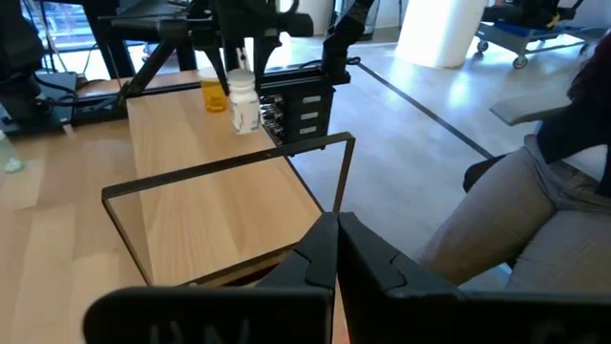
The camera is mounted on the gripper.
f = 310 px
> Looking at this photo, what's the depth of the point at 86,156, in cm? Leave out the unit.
49.9
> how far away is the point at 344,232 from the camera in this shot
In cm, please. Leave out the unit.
8.8
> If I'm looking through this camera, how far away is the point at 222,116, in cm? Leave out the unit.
53.8
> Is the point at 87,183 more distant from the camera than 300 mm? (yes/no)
Yes.
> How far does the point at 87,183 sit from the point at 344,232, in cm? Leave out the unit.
49.8
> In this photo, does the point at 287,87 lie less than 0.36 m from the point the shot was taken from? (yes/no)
No.
